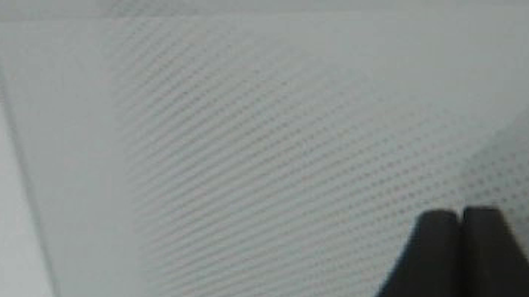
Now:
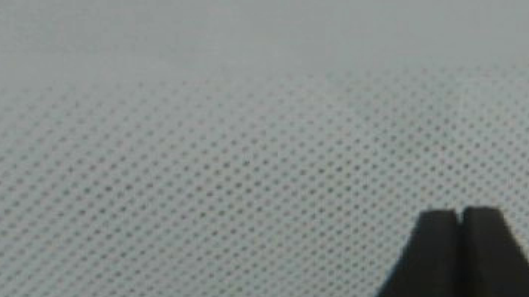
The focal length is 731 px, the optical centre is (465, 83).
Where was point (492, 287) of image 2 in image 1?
on the gripper
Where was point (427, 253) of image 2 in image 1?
on the gripper
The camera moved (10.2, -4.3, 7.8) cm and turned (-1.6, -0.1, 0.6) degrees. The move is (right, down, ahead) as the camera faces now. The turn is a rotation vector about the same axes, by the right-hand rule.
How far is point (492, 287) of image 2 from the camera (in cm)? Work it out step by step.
In image 1: it moves with the camera, so can't triangulate
Estimated depth ≈ 9.2 cm
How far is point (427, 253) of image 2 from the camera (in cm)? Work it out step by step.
In image 1: it moves with the camera, so can't triangulate
Estimated depth ≈ 10.1 cm
